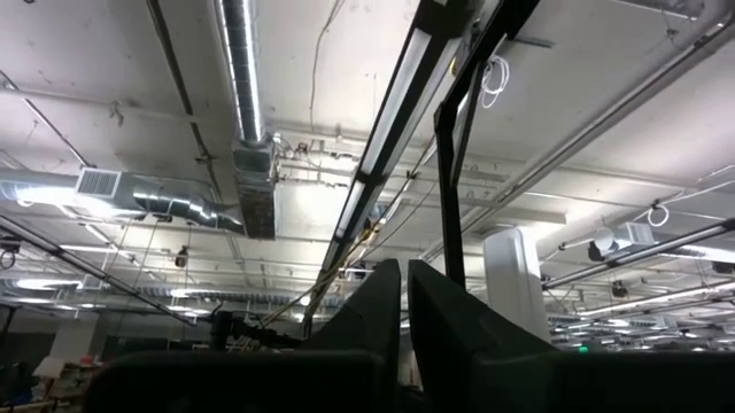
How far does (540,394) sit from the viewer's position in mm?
39

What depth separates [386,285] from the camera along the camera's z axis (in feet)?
0.287

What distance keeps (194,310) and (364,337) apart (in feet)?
18.833

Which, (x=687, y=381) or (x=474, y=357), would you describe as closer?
(x=687, y=381)

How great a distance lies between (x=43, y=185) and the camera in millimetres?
3276

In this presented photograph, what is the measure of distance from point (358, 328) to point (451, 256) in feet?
2.601

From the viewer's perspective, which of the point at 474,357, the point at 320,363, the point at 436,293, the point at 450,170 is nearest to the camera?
the point at 320,363

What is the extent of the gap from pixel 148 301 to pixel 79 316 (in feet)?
2.539

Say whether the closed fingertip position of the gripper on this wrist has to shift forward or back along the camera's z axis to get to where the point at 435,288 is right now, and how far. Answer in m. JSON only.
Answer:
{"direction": "back", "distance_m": 0.025}

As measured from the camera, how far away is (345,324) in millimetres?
66

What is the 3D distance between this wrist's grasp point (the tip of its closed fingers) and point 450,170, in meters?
0.886

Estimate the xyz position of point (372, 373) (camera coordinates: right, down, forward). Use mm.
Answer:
(0, 15, 35)

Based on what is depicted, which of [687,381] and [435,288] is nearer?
[687,381]

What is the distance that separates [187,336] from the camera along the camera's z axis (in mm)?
4938

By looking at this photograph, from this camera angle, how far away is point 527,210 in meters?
3.763

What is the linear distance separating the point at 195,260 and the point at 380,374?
213.31 inches

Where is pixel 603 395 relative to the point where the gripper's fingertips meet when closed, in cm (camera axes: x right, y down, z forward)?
(1.3, -0.1, -7.4)

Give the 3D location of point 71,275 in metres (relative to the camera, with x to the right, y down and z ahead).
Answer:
(-3.771, 0.826, 4.635)

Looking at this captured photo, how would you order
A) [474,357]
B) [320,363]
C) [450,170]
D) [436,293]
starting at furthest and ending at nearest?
[450,170], [436,293], [474,357], [320,363]

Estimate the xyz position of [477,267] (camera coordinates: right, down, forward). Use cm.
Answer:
(133.4, 72.2, 467.2)

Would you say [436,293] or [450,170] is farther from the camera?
[450,170]

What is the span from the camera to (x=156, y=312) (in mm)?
4930

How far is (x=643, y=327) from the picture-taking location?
5.198m

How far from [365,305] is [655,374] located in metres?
0.049

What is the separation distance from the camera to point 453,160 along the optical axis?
97.2 cm

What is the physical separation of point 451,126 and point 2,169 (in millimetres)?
4109
